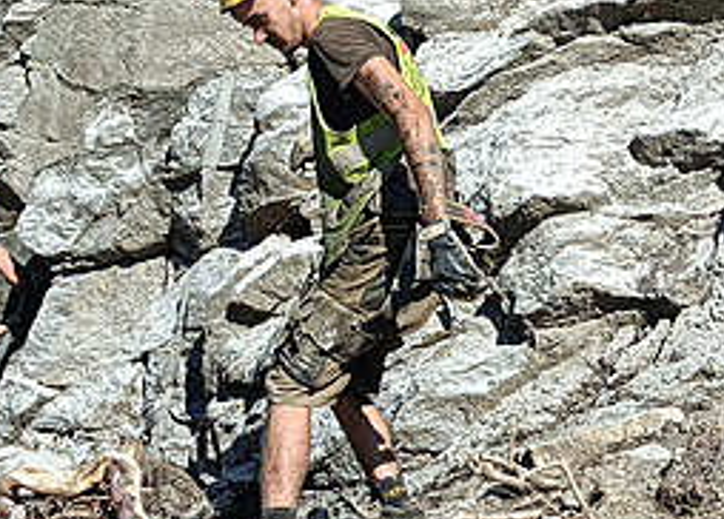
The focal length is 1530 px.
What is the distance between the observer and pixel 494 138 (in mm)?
7240

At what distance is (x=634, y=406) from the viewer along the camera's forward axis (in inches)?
232

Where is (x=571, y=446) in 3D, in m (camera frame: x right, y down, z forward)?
(0.76, 0.68, 5.66)

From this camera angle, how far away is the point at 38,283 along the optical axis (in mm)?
8783

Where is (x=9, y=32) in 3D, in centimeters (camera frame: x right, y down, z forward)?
(-220, -142, 948)

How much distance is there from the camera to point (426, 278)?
543 centimetres

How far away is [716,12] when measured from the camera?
737 centimetres

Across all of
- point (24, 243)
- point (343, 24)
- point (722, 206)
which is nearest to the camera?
point (343, 24)

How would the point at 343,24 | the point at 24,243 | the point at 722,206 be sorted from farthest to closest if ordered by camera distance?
1. the point at 24,243
2. the point at 722,206
3. the point at 343,24

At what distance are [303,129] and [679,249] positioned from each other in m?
2.20

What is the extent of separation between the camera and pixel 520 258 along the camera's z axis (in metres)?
6.73

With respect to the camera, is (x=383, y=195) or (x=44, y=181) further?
(x=44, y=181)

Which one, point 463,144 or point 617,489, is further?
point 463,144

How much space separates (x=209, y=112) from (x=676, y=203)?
298cm

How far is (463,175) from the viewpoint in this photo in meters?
7.20

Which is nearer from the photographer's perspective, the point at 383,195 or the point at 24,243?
the point at 383,195

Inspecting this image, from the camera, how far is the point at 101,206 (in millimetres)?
8585

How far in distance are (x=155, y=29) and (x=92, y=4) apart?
1.46 ft

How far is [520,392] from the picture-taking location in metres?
6.38

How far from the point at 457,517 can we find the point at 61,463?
9.74 feet

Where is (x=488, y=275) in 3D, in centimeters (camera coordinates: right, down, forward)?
(56, 7, 684)

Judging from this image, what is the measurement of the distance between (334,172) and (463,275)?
2.68ft

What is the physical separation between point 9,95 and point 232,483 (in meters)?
3.59
